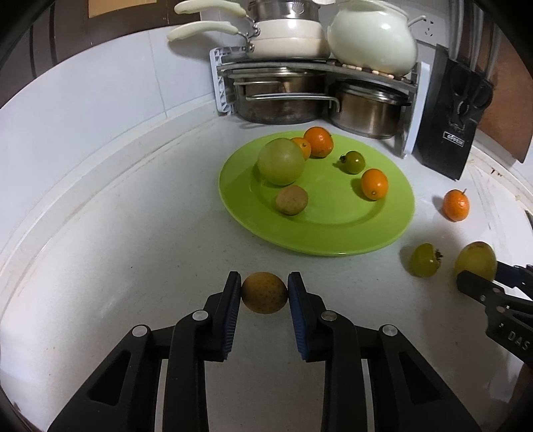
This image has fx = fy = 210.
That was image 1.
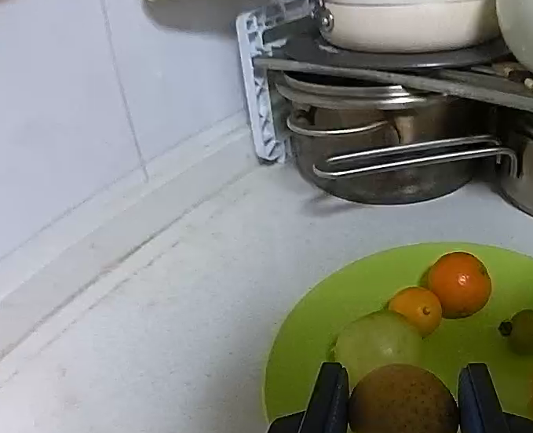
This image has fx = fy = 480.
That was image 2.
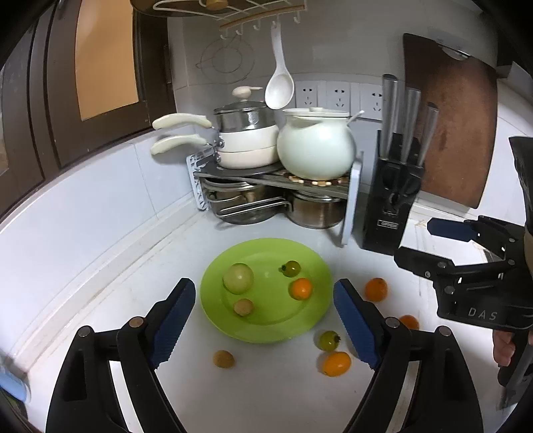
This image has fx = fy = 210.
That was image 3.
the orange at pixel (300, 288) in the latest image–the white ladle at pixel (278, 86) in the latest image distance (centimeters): 40.7
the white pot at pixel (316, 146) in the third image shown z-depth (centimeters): 31.6
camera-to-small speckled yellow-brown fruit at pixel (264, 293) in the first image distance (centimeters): 11.0
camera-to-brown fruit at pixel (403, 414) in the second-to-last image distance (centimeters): 10.2
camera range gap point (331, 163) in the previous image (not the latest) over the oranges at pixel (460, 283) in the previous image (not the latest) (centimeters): 8.5
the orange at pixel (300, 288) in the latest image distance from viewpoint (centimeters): 30.0
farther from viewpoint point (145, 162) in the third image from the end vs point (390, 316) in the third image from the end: point (145, 162) in the third image from the end
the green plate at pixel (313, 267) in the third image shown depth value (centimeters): 35.3
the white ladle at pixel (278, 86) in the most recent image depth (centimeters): 37.3
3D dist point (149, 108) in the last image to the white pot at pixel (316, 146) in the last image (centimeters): 43.6
